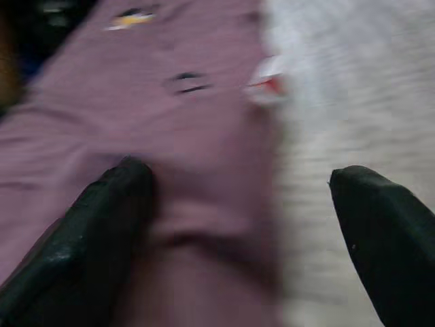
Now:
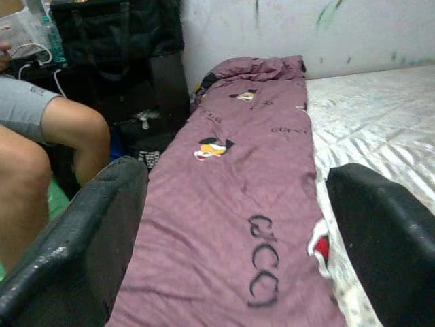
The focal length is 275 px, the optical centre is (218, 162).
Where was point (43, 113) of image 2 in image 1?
out of view
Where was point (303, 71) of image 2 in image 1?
out of view
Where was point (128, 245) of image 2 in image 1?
on the gripper
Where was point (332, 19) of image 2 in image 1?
out of view
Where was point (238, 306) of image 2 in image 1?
hidden
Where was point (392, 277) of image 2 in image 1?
on the gripper
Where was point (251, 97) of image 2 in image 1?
out of view
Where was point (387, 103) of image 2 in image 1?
out of view
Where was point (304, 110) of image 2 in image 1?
out of view
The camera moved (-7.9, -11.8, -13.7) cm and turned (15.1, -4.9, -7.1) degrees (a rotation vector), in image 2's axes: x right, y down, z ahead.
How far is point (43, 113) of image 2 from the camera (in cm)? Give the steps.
Match in image 1: out of view, so can't triangulate
Estimated depth ≈ 81.2 cm
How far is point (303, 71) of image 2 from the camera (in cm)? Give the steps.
Match in image 1: out of view, so can't triangulate
Estimated depth ≈ 125.0 cm
